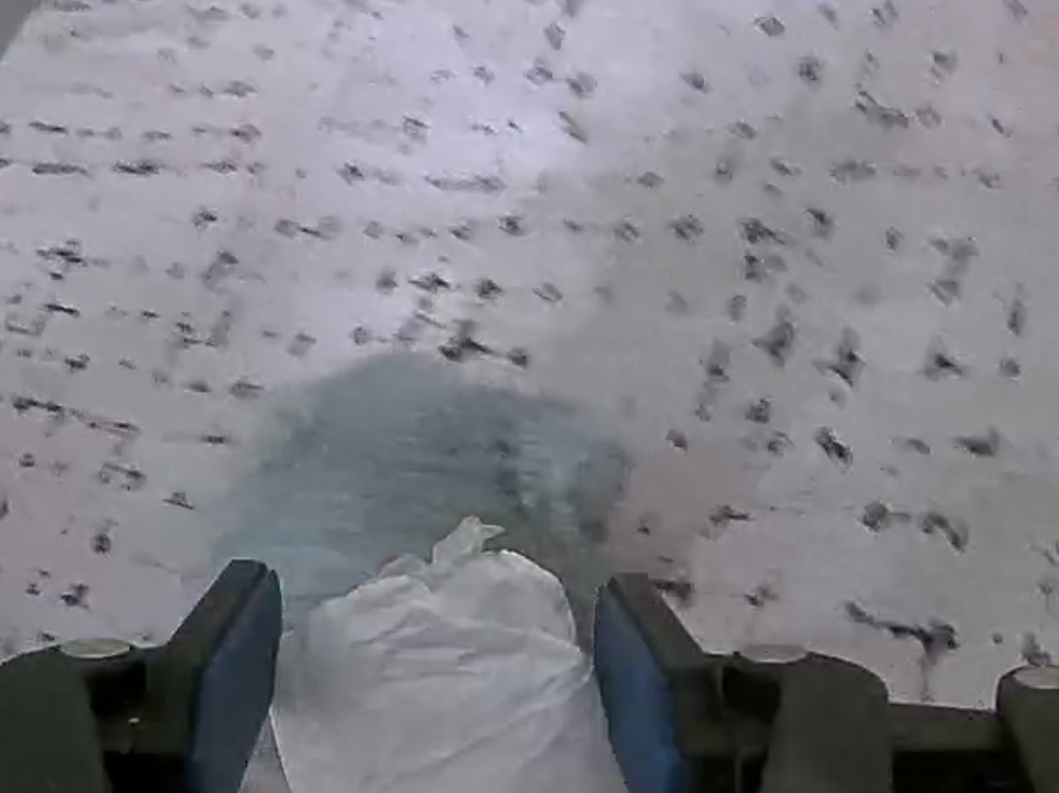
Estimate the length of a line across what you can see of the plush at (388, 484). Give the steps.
Actual size ≈ 8.1 cm
Endpoints: (230, 485), (622, 483)
Apparent size = √((622 - 230)² + (485 - 483)²) = 392 px
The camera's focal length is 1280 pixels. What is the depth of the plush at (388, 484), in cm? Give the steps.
Distance = focal length × actual size / apparent size = 1280 × 8.1 / 392 = 26.4 cm
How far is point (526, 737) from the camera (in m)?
0.12
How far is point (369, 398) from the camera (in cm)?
26.5
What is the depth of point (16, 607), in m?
0.38
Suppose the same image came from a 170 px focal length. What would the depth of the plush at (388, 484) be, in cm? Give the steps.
Distance = focal length × actual size / apparent size = 170 × 8.1 / 392 = 3.5 cm
